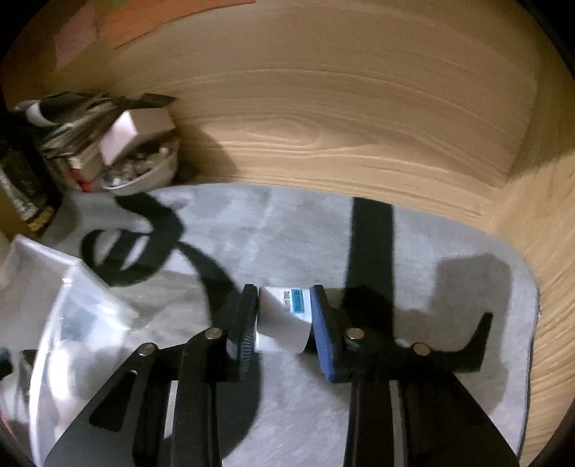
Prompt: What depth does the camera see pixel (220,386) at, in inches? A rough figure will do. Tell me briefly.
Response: The camera sees pixel (220,386) at a depth of 5 in.

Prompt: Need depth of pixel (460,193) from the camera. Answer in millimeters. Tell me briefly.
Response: Pixel (460,193) has a depth from the camera of 212 mm.

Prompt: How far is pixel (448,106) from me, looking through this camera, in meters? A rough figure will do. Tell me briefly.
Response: Pixel (448,106) is at a depth of 0.15 m.

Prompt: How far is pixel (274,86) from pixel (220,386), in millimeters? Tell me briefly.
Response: Going straight from pixel (274,86) to pixel (220,386) covers 261 mm.

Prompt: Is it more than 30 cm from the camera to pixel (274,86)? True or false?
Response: false

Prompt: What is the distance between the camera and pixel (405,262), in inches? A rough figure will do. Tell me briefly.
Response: From the lens, pixel (405,262) is about 6 in away.

